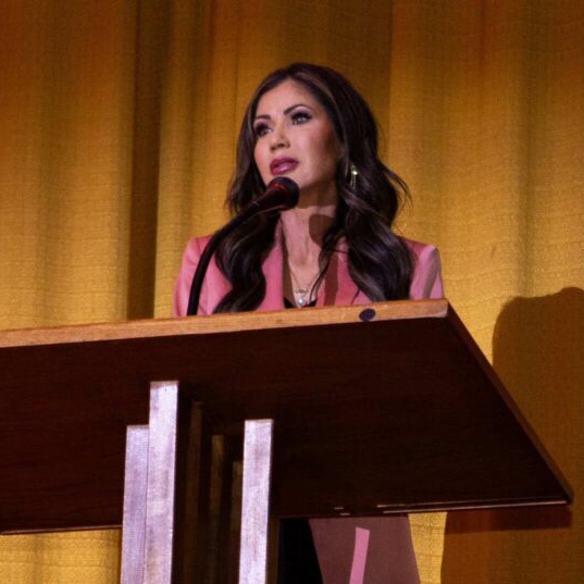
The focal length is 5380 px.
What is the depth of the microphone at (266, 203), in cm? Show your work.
Opposite edges: (298, 186), (185, 310)
Real size parallel to the image plane ~ 19.4 cm
Apparent size = sqrt((298 - 185)**2 + (310 - 186)**2) = 168 px
Depth = focal length * real size / apparent size = 5380 * 19.4 / 168 = 621.3 cm
